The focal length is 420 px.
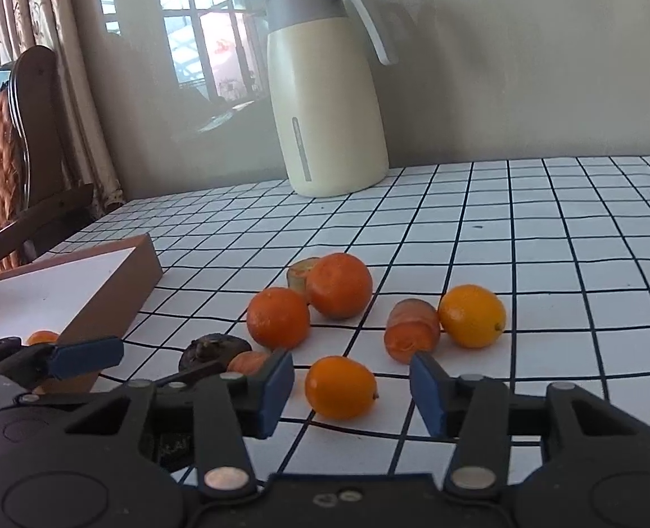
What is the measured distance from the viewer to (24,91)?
0.636 metres

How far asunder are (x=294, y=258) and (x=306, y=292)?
0.113m

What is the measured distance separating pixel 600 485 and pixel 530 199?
0.377m

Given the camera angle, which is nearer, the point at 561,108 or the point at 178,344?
the point at 178,344

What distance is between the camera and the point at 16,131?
659mm

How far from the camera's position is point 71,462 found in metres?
0.055

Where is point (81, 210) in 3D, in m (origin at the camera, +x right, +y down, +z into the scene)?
(-0.522, -0.112, 0.787)

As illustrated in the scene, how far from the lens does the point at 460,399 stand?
91 millimetres

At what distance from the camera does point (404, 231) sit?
1.233 feet

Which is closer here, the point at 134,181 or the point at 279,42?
the point at 279,42

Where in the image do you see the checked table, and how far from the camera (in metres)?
[615,239], 0.273 metres

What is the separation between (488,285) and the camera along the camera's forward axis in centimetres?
26.6

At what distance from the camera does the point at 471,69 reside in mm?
495

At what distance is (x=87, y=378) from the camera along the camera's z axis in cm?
25.5

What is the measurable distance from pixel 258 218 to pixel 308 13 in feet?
0.825

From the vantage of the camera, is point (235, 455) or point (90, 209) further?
point (90, 209)

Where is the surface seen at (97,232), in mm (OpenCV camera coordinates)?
(-389, -53, 641)

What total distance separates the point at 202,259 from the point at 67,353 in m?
0.246
